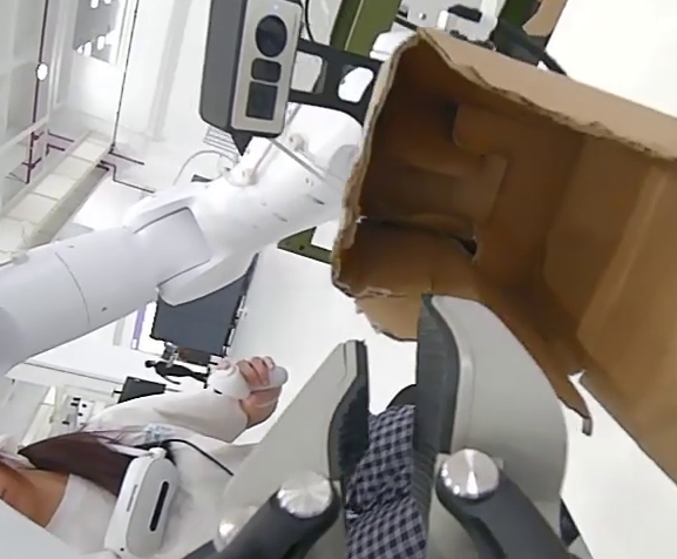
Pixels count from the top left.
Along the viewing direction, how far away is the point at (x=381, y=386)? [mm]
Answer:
2595 mm.
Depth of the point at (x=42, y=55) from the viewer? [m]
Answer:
6.754 m.
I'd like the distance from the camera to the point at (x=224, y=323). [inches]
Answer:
206.3 in.
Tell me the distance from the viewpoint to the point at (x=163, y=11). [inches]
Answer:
257.4 in.
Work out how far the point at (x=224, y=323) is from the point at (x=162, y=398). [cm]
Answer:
428.0 cm.
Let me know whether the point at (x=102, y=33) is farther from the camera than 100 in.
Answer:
Yes.
